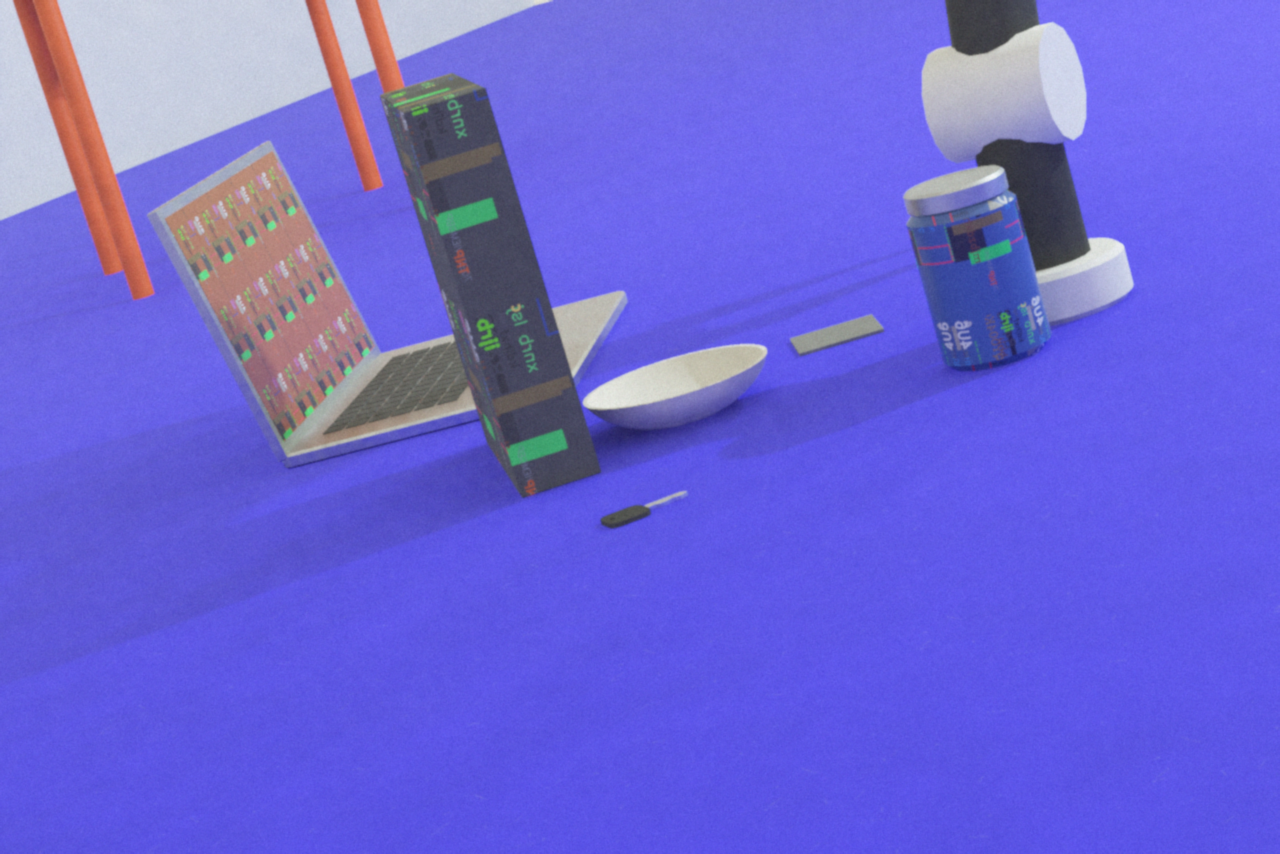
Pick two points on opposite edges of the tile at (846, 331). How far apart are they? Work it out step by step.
Actual size: about 6.4 cm
Edge pixels: (794, 347), (878, 322)
Size in the image = sqrt((878 - 794)^2 + (347 - 322)^2) = 88 px
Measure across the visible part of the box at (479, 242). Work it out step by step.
Actual size: about 29.5 cm
Edge pixels: (429, 80), (554, 487)
Size in the image = sqrt((554 - 429)^2 + (487 - 80)^2) = 426 px
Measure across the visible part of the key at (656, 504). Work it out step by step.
Actual size: about 5.7 cm
Edge pixels: (602, 525), (687, 493)
Size in the image = sqrt((687 - 602)^2 + (525 - 493)^2) = 91 px
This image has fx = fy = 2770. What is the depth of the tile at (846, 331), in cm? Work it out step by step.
Distance = focal length * actual size / size in the image = 2770 * 6.4 / 88 = 201.5 cm
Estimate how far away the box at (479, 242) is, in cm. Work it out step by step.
Distance = focal length * actual size / size in the image = 2770 * 29.5 / 426 = 191.8 cm
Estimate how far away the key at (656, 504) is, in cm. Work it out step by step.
Distance = focal length * actual size / size in the image = 2770 * 5.7 / 91 = 173.5 cm
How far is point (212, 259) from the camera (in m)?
2.16
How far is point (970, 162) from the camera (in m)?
2.62
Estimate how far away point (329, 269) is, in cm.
242.3
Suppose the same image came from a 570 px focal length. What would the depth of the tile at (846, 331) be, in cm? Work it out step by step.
Distance = focal length * actual size / size in the image = 570 * 6.4 / 88 = 41.5 cm
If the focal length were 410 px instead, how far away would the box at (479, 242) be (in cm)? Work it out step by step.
Distance = focal length * actual size / size in the image = 410 * 29.5 / 426 = 28.4 cm
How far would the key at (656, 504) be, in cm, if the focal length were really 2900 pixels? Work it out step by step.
Distance = focal length * actual size / size in the image = 2900 * 5.7 / 91 = 181.6 cm
